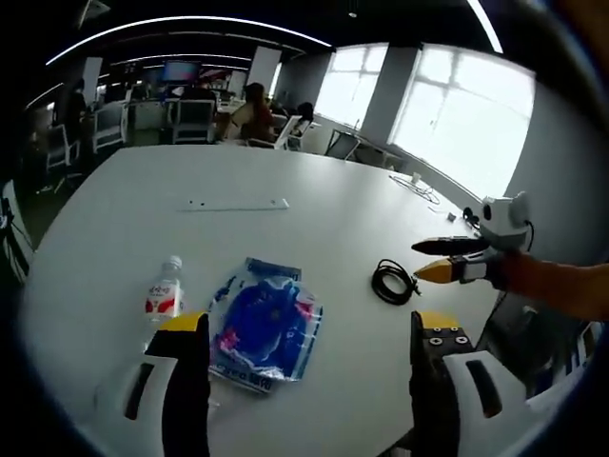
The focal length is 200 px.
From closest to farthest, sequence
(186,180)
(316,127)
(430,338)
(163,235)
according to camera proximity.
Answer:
1. (430,338)
2. (163,235)
3. (186,180)
4. (316,127)

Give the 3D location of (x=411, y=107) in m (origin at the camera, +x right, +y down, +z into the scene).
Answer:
(1.411, -1.662, 2.163)

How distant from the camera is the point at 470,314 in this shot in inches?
14.76

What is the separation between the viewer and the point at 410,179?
1571mm

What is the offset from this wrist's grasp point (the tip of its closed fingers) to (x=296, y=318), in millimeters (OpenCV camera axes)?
(-16, 74, 129)

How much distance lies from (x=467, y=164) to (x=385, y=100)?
1572 millimetres

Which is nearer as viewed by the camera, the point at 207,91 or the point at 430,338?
the point at 430,338

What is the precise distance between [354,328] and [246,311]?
0.571 feet

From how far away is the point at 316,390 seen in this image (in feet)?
0.645

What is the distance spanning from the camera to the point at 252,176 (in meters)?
0.665

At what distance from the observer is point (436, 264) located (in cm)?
21.0

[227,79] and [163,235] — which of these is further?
[227,79]

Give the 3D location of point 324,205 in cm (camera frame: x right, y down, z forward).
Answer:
(4.4, -6.9, 63.2)

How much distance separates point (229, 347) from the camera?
0.202 metres

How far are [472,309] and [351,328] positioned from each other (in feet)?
1.340

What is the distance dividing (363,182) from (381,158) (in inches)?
60.99

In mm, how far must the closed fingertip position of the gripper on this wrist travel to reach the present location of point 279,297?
154

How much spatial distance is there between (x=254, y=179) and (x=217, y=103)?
2.252m

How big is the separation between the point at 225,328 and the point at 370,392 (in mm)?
223

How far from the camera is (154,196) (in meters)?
0.417

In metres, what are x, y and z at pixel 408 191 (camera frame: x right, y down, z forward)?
(0.630, -0.223, 1.158)

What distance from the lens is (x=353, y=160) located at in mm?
2882

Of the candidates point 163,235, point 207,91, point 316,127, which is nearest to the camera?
point 163,235

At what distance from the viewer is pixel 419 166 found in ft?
7.133

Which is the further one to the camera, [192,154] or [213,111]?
[213,111]

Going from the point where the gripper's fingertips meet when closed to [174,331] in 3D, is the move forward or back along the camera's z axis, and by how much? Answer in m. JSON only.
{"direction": "back", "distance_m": 0.054}

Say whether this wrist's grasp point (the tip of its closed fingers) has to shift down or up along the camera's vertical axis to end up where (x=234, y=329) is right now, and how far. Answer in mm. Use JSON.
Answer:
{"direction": "down", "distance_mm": 86}
